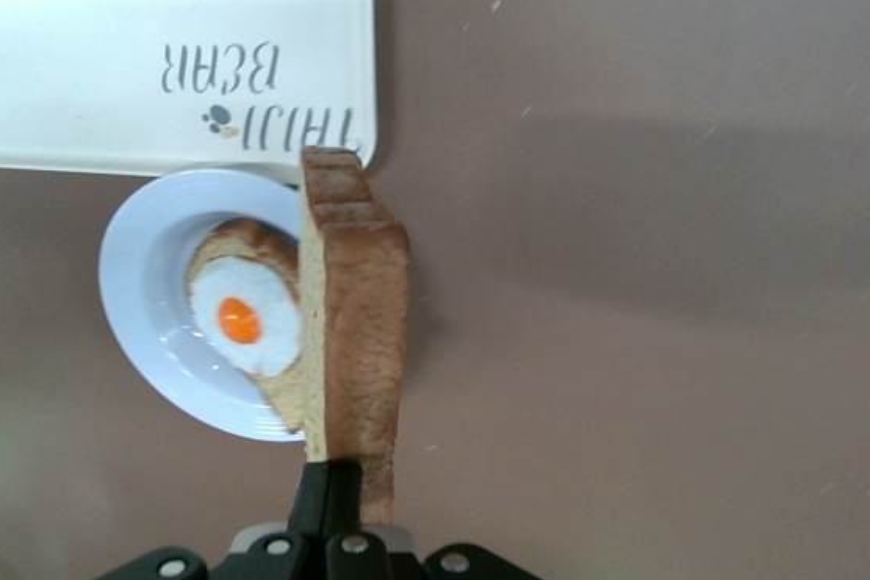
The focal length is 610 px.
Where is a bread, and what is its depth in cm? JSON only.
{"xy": [354, 246], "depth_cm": 13.1}
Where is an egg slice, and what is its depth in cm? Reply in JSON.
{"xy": [246, 310], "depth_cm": 40.4}
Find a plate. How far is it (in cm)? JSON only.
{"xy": [155, 232], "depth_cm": 41.4}
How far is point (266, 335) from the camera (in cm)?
40.8
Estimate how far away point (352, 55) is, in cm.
35.4
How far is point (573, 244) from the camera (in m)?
0.376
